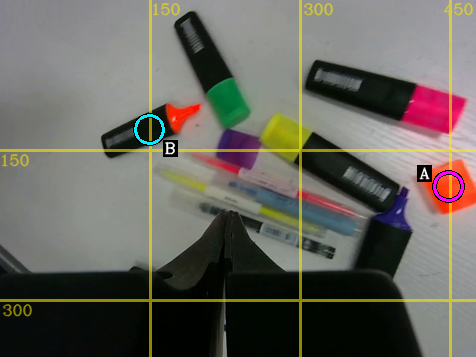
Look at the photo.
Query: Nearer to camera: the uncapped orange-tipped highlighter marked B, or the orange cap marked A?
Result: It's the orange cap.
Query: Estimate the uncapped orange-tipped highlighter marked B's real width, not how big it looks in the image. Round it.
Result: 1 inch
